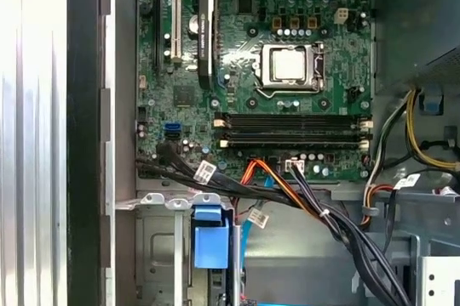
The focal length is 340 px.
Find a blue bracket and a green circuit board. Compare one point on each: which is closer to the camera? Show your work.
Blue bracket: pixel (211, 238), depth ≈ 21.4 cm
Green circuit board: pixel (256, 14), depth ≈ 35.2 cm
Comparison: 21.4 < 35.2
Closer: blue bracket
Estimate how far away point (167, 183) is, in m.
0.362
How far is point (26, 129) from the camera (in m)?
0.368
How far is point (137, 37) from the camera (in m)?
0.352
